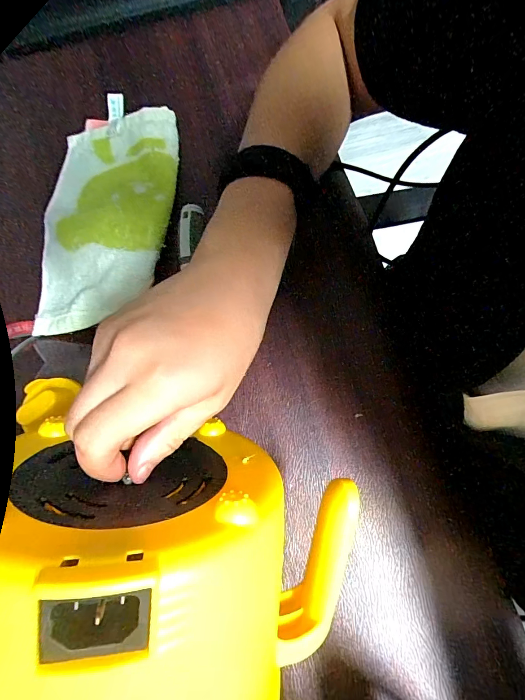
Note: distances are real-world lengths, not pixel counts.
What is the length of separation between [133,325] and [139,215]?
0.767ft

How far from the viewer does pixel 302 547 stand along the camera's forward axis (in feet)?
0.925

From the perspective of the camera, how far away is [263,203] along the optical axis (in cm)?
21.1

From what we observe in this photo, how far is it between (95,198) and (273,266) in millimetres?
256

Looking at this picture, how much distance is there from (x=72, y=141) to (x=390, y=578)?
0.540m

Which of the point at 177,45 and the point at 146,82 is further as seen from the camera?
the point at 146,82

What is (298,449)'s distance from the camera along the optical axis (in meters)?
0.303

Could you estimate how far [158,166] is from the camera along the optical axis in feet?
1.217

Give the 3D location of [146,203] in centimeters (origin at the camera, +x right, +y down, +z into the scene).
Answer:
(-11.8, -14.8, 36.0)

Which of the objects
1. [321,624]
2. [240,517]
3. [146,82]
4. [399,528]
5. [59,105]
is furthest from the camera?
[59,105]

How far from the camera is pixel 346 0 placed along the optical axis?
0.263 meters

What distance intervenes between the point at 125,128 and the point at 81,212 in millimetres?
117

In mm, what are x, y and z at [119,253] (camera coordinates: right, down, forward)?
(-134, -91, 335)

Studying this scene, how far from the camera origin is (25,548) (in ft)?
0.372

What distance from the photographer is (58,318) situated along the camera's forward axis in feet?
1.087

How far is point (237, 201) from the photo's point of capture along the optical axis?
21.1cm

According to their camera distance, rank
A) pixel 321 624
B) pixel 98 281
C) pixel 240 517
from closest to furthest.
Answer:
pixel 240 517 < pixel 321 624 < pixel 98 281

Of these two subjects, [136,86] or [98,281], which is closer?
[98,281]

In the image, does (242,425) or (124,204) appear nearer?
(242,425)

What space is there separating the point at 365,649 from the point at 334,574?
0.111m

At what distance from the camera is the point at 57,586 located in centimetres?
10.3

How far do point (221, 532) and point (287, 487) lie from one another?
0.174 metres

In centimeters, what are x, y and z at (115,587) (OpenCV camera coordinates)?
(-4.3, 7.0, 10.5)
